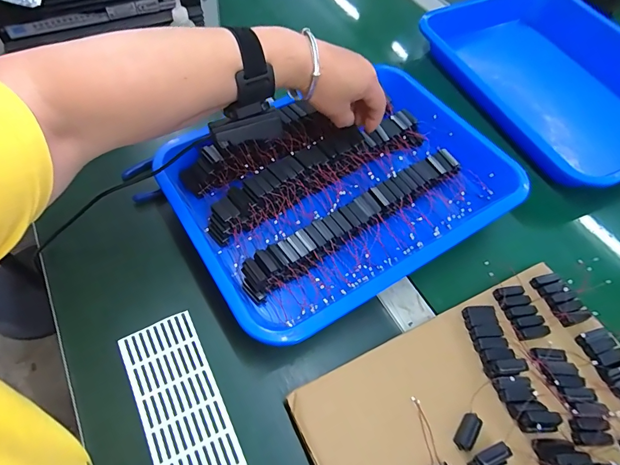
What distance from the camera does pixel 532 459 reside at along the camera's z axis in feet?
1.04

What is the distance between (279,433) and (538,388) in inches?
8.92

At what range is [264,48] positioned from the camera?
0.31 metres

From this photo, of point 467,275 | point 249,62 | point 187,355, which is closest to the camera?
point 249,62

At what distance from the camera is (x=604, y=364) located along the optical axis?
0.37 meters

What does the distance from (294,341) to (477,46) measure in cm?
62.5

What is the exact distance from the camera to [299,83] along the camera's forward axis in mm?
347

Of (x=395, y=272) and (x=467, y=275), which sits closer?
(x=395, y=272)

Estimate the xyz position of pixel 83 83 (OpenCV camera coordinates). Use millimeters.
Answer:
(-150, -99, 236)

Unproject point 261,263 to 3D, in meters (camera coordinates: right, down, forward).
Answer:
(-0.048, 0.030, 0.361)

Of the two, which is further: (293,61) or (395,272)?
(395,272)

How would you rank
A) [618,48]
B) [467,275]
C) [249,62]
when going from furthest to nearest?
[618,48]
[467,275]
[249,62]

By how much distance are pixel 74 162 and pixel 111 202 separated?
14.4 centimetres

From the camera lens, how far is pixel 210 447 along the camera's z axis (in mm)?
307

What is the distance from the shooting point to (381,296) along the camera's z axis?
0.40m

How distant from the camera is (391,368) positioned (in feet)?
1.11

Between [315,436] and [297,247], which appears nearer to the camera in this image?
[315,436]

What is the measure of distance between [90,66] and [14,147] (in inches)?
3.00

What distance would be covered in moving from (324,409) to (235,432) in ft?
0.26

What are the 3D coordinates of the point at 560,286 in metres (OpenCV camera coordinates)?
(0.247, 0.053, 0.397)

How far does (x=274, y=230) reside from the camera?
0.39m

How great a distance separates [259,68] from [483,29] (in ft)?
1.76

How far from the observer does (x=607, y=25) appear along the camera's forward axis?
1.978 feet
